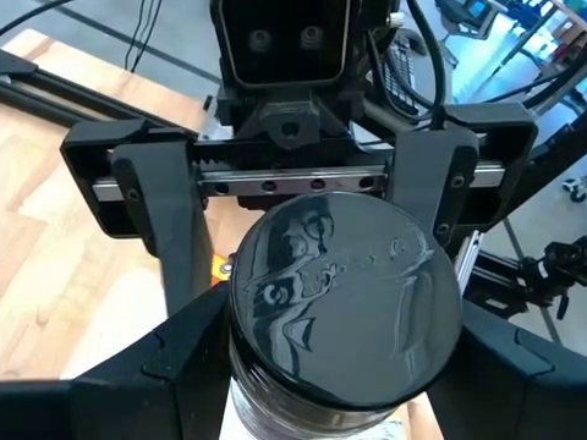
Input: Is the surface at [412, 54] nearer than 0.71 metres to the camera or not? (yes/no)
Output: no
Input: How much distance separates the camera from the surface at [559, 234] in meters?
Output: 3.101
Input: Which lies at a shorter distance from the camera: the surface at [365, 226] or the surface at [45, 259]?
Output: surface at [365, 226]
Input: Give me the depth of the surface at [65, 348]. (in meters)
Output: 0.360
